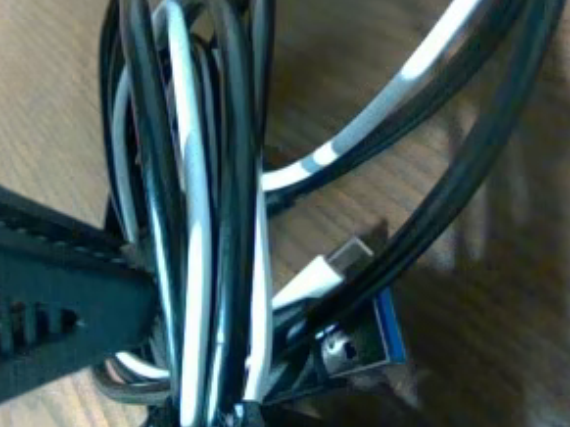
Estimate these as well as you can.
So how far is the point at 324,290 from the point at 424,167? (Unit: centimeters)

About 2.8 centimeters, straight-line.

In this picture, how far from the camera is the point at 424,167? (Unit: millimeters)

It's 114 millimeters away.

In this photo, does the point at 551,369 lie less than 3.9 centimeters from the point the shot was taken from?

No.

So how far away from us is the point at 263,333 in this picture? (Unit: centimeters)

8.9 centimeters.

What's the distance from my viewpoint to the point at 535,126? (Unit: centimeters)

I'd say 10.1 centimeters.

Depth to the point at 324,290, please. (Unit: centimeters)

Depth: 10.7 centimeters.

